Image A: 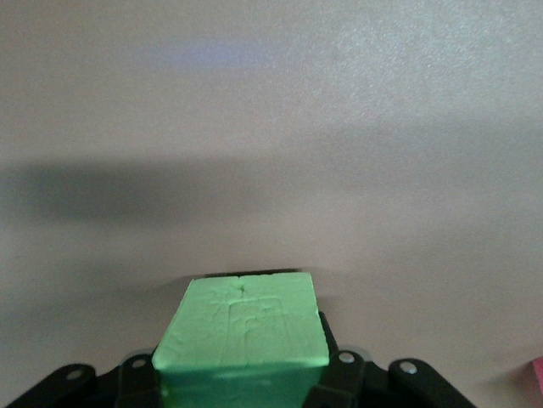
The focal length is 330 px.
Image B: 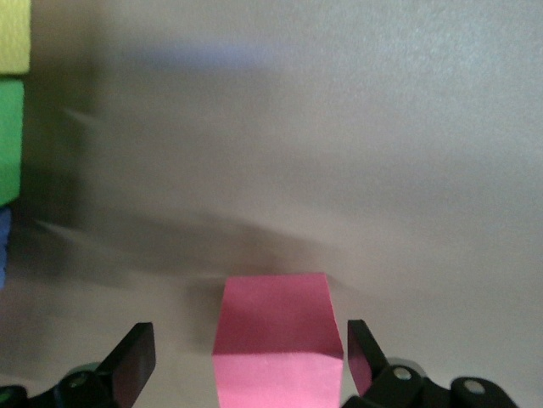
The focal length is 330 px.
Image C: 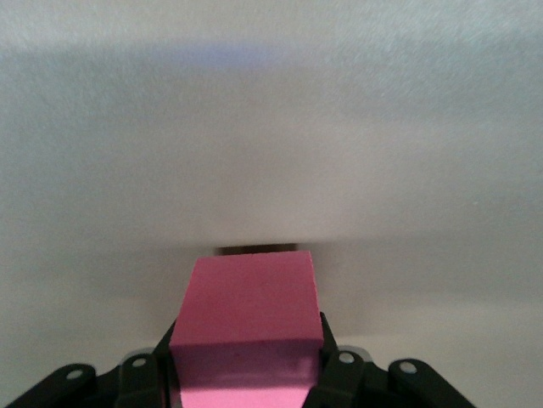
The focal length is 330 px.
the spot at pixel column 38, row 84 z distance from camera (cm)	14.7
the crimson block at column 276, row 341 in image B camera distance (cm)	15.6
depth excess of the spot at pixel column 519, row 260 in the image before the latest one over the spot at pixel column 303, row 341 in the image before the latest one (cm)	3.8
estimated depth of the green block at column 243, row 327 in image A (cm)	12.1
